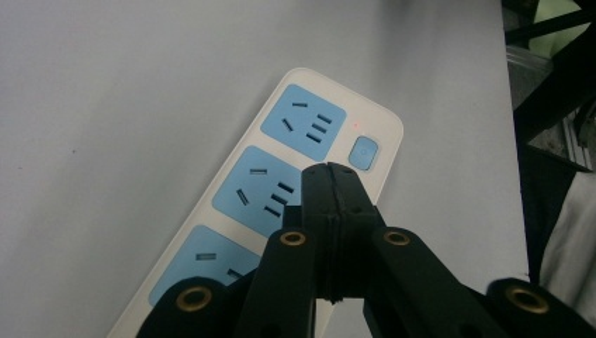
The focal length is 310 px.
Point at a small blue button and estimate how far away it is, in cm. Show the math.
Position in the image: (364, 148)
Endpoints: (352, 148), (373, 158)
Span in pixels = √((373 − 352)² + (158 − 148)²) = 23 px
True span ≈ 1.1 cm
Depth = focal length × true span / span in pixels = 310 × 1.1 / 23 = 14.8 cm
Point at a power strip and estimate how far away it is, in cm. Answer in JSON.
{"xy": [316, 124], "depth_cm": 15.2}
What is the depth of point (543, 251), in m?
0.288
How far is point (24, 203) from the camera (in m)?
0.145
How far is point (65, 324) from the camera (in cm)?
13.0
